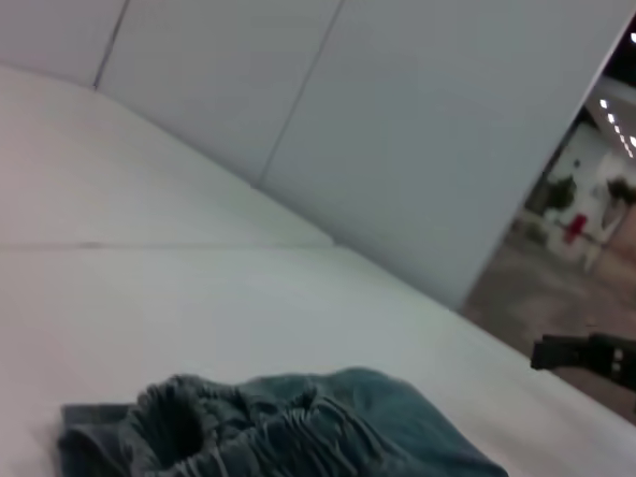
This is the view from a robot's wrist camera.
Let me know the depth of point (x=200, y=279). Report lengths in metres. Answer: 0.576 m
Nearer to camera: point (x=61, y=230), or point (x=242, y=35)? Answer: point (x=61, y=230)
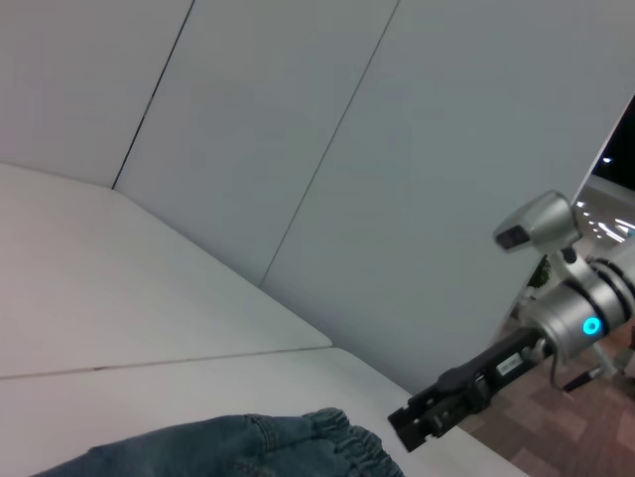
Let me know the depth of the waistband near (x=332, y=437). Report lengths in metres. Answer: 0.536 m
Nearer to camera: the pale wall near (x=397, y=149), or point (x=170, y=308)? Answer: point (x=170, y=308)
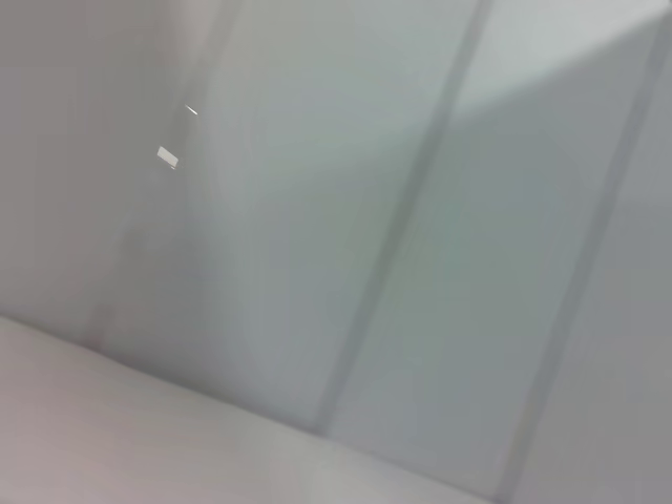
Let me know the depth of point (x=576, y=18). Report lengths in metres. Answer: 1.023 m
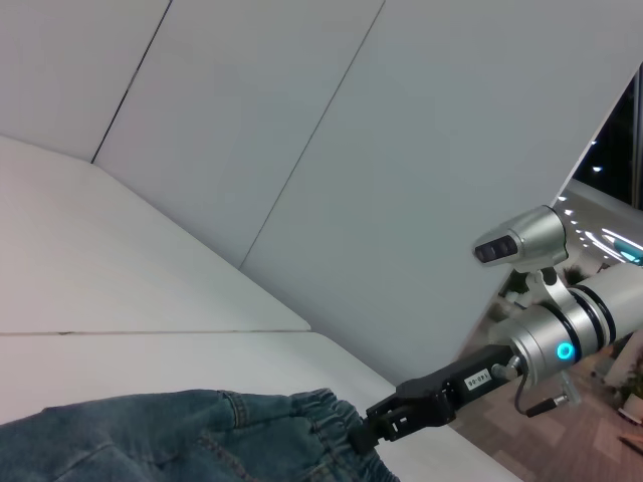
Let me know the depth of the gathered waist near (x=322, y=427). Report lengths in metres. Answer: 0.524 m
